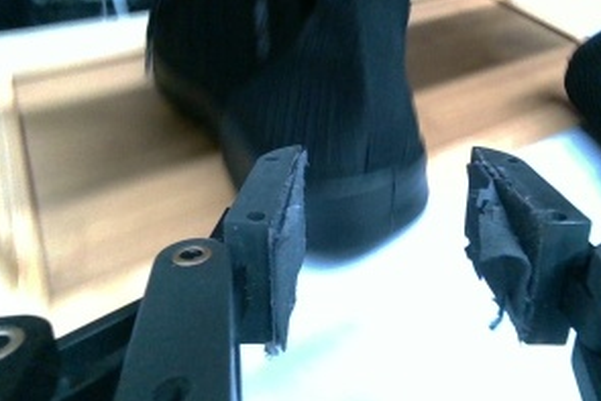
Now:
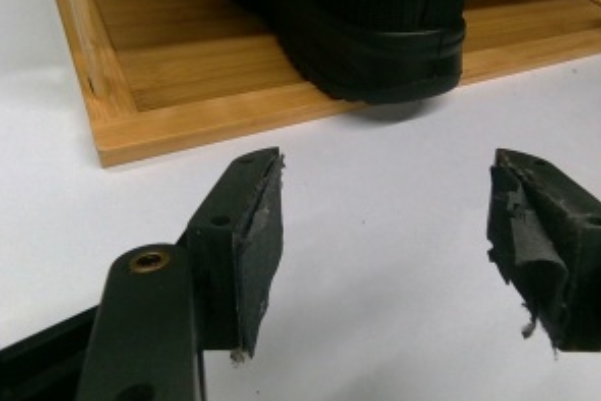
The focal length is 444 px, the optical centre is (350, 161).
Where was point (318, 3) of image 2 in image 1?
[250, 144]
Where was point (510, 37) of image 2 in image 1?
[493, 113]
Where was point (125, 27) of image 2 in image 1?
[53, 174]
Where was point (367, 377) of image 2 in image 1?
out of view
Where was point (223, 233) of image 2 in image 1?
on the gripper
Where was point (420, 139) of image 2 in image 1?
[387, 282]
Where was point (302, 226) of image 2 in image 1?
out of view
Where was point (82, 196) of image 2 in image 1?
out of view
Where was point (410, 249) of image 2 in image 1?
out of view
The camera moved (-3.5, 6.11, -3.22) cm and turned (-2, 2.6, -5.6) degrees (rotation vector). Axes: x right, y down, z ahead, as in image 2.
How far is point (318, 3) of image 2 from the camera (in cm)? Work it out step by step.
Same point in image 1: (250, 144)
Lens distortion: small
With the camera's turn undone = (250, 144) rotated by (2, -2.6, 5.6) degrees = (231, 117)
Disparity in y = 117 - 3 = 114 px
Pixels from centre = 117 - 161 = -44 px
Depth = (focal length * move down - pixels from centre * move ahead) / disparity = (444 * 6.11 - (-44) * (-3.22)) / 114 = (2712.84 - 141.68) / 114 = 2571.16 / 114 = 22.6 cm
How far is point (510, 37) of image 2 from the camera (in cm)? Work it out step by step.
Same point in image 1: (493, 113)
Lens distortion: small
With the camera's turn undone = (493, 113) rotated by (2, -2.6, 5.6) degrees = (476, 111)
Disparity in y = 111 - 37 = 74 px
Pixels from centre = 111 - 161 = -50 px
Depth = (focal length * move down - pixels from centre * move ahead) / disparity = (444 * 6.11 - (-50) * (-3.22)) / 74 = (2712.84 - 161) / 74 = 2551.84 / 74 = 34.5 cm
